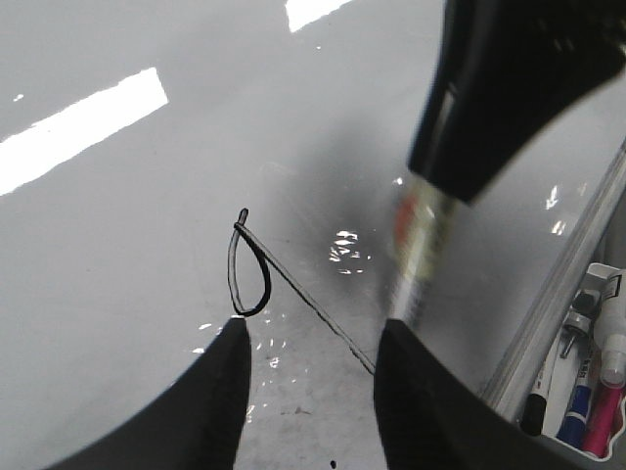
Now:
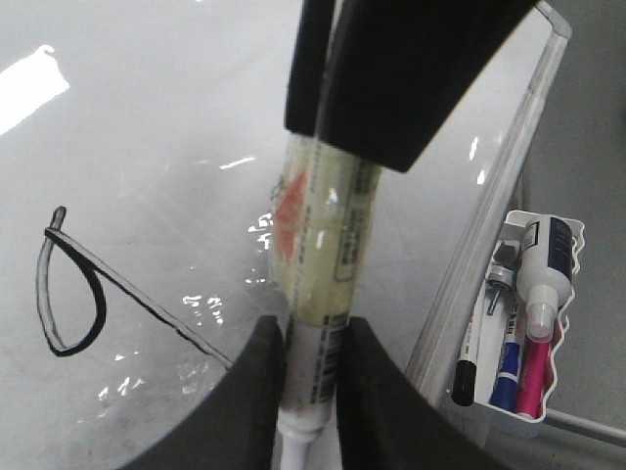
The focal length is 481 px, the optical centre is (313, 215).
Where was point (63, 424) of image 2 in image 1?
hidden
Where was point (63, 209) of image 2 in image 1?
[246, 210]
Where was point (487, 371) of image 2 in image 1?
[557, 408]
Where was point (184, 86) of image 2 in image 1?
[330, 125]
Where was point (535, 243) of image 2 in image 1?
[615, 294]
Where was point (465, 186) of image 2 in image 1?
[554, 230]
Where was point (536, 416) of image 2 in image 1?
[601, 456]
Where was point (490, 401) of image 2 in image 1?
[557, 436]
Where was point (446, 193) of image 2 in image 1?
[536, 234]
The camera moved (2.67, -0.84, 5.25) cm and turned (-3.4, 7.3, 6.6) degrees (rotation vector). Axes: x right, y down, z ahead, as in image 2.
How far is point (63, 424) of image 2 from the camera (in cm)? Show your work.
Same point in image 1: hidden, so can't triangulate
Depth by eye: about 14.9 cm
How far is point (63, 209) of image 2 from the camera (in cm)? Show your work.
Same point in image 1: (246, 210)
Lens distortion: small
Without the rotation = (246, 210) rotated by (3.4, -7.3, -6.6) degrees = (180, 192)
Disparity in x = 180 - 63 = 117 px
Pixels from centre = 180 - 313 = -133 px
Depth = (focal length * move right - pixels from centre * move ahead) / disparity = (481 * 2.67 - (-133) * 5.25) / 117 = (1284.27 - (-698.25)) / 117 = 1982.52 / 117 = 16.9 cm
